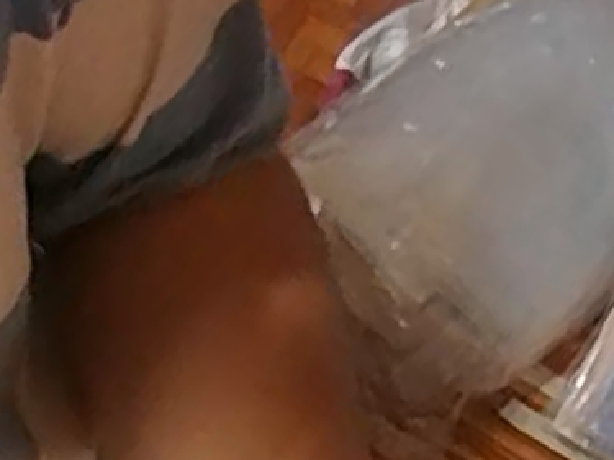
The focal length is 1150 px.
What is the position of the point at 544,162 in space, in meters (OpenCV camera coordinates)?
(0.121, -0.034, 0.584)

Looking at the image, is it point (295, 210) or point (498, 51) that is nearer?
point (295, 210)

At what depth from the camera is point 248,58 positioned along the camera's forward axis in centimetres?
37.7

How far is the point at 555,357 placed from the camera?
23.27 inches

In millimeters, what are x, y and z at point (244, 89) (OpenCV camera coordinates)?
(-20, -46, 379)

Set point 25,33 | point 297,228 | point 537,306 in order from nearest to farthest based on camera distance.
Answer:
point 25,33, point 297,228, point 537,306

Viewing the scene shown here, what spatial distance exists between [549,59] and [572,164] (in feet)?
0.187

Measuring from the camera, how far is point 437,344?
1.907ft

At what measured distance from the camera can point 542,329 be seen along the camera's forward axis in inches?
22.42

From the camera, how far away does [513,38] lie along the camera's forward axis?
23.96 inches

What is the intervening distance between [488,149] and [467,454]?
15.5 cm

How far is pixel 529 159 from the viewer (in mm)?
585

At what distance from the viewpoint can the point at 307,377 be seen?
1.169 feet

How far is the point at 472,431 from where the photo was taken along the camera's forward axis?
1.861 ft

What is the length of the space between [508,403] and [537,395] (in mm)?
17

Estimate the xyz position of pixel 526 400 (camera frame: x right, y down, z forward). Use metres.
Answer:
(0.111, 0.086, 0.577)

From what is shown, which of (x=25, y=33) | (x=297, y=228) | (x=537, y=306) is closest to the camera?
(x=25, y=33)

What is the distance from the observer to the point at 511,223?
0.580 metres

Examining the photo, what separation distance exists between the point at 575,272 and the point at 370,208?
111 millimetres

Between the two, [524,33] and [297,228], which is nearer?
[297,228]

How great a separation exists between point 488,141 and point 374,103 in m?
0.065

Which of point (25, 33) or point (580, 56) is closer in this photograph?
point (25, 33)

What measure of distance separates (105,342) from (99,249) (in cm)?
3.1
